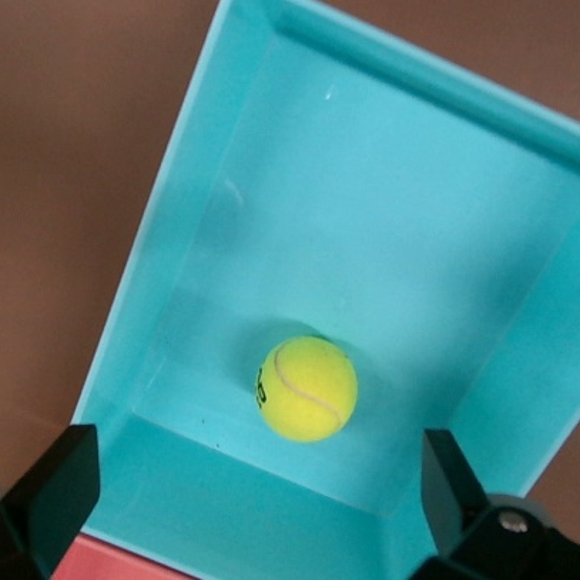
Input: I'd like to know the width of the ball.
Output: Approx. 2.5 inches
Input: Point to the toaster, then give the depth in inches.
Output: No toaster in view, so I can't say.
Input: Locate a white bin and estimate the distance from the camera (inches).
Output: I don't see any white bin in this image.
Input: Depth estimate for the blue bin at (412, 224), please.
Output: Approx. 14.0 inches
